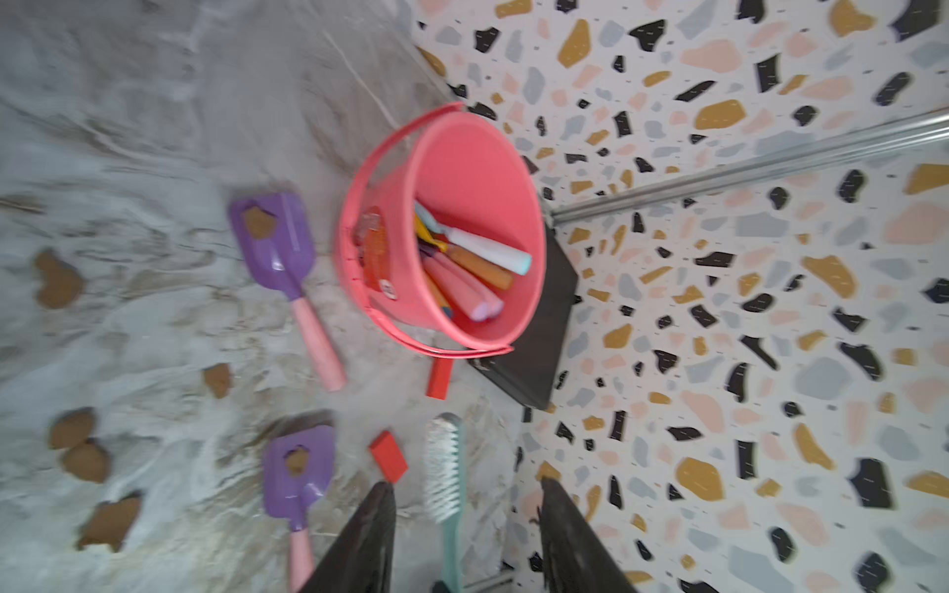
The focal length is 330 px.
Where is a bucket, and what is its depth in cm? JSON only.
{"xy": [466, 176], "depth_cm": 38.9}
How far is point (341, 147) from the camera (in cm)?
40.6
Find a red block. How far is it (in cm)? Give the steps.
Position in the image: (383, 447)
Edges: (378, 436), (400, 478)
Size in the image = √((400 − 378)² + (478 − 436)²) = 47 px
Actual size ≈ 6.4 cm
Depth = focal length × actual size / size in the image = 330 × 6.4 / 47 = 44.9 cm
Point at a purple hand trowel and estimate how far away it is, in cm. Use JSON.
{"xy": [298, 455], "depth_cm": 34.5}
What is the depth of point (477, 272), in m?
0.402
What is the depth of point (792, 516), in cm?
45.7
